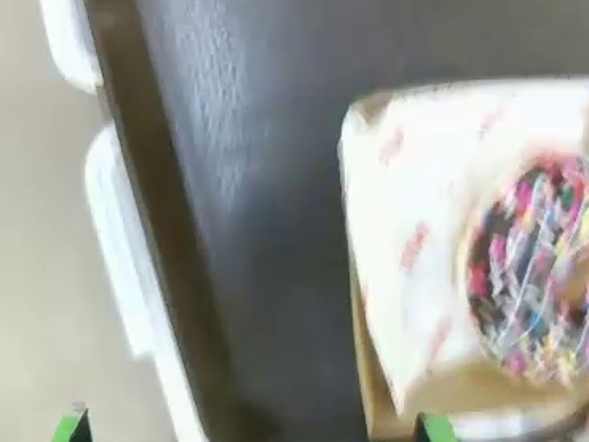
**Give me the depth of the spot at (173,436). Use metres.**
It's about 0.474 m away.

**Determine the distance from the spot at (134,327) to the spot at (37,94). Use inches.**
About 7.9 in apart.

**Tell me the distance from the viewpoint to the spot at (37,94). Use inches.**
About 16.6 in from the camera.

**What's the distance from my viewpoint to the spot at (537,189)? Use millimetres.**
The depth is 209 mm.

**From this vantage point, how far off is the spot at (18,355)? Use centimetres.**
That's 45.5 cm.

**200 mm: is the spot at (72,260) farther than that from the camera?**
Yes.

